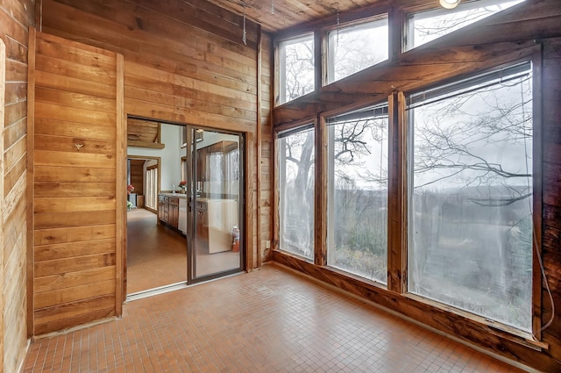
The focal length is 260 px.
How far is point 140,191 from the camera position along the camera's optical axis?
12656 mm

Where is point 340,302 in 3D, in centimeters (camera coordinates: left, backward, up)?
(-65, -279, -126)

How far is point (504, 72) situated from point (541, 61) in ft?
0.68

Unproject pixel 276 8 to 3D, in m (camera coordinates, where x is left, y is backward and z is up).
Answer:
(0.05, -3.23, 2.24)

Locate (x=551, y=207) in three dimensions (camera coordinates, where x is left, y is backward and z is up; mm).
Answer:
(-1791, -1696, -139)

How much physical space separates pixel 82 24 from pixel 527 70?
150 inches

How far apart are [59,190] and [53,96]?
82 centimetres

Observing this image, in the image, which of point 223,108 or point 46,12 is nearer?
point 46,12

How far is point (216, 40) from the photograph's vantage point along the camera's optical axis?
3363 mm

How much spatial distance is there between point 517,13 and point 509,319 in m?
2.22

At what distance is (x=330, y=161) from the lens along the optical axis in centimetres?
326

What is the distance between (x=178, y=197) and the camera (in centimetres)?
592

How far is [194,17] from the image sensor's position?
318cm

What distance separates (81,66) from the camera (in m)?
2.36

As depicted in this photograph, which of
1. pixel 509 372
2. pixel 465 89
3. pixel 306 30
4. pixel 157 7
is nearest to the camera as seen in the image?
pixel 509 372

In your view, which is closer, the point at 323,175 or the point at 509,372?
the point at 509,372

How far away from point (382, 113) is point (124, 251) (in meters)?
3.07

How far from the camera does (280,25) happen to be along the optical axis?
3.68m

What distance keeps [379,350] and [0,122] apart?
2.75m

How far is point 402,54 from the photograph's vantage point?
2.49 m

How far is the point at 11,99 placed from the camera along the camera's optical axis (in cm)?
171

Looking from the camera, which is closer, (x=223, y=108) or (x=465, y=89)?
(x=465, y=89)

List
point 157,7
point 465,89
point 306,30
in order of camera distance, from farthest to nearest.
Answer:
point 306,30 → point 157,7 → point 465,89
